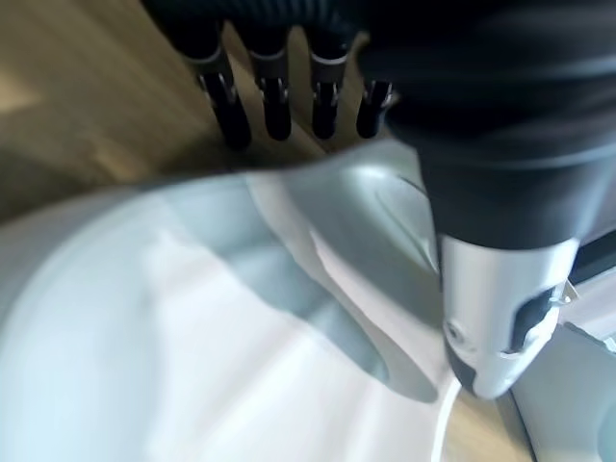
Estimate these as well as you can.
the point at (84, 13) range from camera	6.0 inches.
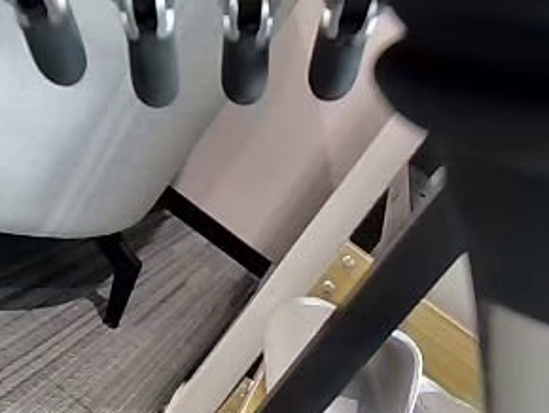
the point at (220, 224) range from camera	48.3 inches.
